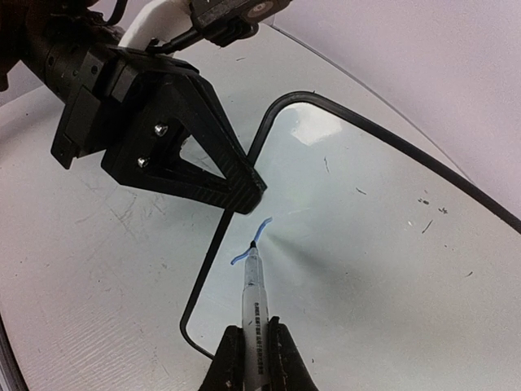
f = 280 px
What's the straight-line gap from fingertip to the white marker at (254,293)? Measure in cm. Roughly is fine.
2 cm.

